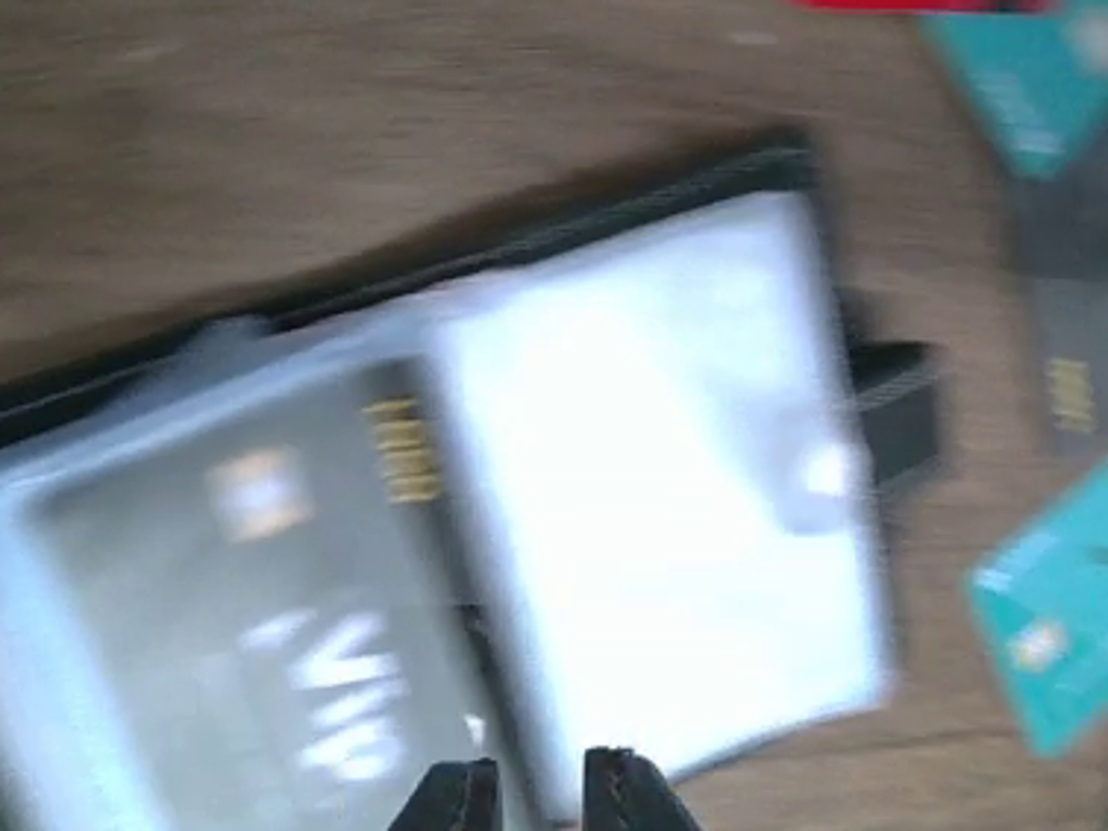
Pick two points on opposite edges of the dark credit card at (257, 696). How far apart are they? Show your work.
Physical size ≈ 5.0 cm
Opposite edges: (139, 751), (475, 596)
Apparent size = √((475 − 139)² + (751 − 596)²) = 370 px
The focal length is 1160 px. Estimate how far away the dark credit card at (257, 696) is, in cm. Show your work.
Depth = focal length × physical size / apparent size = 1160 × 5.0 / 370 = 15.7 cm
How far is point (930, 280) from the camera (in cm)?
20.6
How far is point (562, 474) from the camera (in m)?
0.174
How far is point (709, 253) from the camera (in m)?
0.176
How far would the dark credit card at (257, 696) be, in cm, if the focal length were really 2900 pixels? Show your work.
Depth = focal length × physical size / apparent size = 2900 × 5.0 / 370 = 39.2 cm
